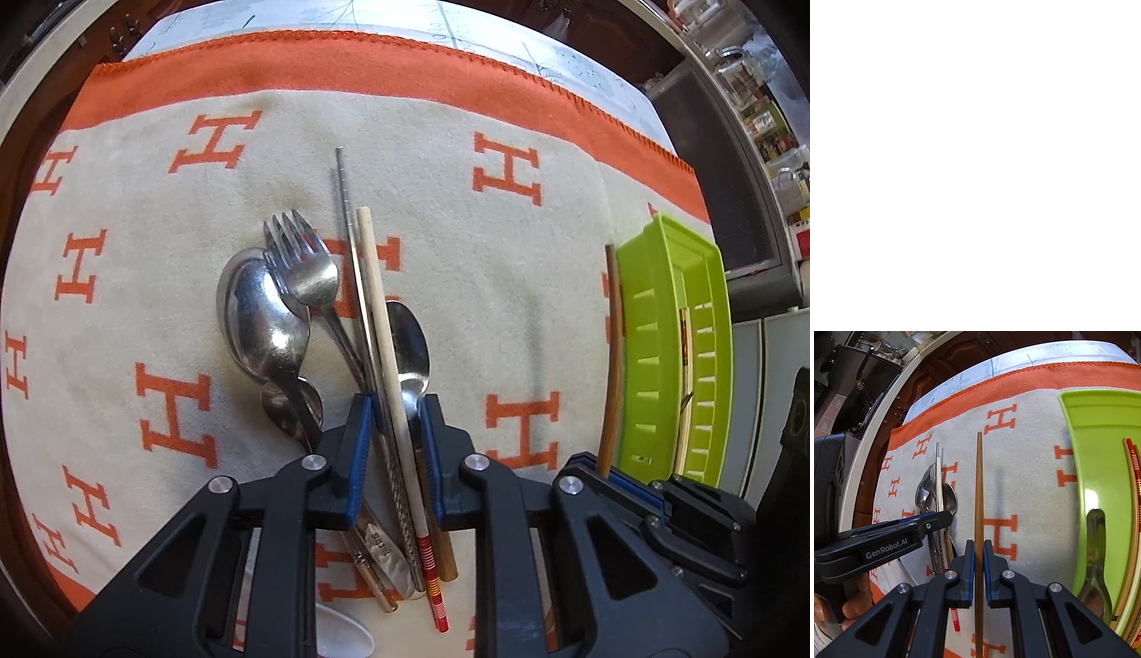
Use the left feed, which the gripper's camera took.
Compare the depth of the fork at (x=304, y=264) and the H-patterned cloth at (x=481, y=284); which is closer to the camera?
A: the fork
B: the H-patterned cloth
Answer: A
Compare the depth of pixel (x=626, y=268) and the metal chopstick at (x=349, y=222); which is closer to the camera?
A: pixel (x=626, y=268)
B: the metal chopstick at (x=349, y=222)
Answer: B
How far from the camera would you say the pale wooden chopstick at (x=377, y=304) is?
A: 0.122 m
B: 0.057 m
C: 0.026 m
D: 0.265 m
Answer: A
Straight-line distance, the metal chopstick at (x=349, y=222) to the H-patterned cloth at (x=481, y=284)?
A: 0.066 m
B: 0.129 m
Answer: A
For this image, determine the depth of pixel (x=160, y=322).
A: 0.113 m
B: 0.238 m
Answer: A
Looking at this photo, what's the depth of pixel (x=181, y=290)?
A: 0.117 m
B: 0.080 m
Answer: A
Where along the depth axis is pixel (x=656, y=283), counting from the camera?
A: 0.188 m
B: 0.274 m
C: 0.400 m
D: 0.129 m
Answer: D
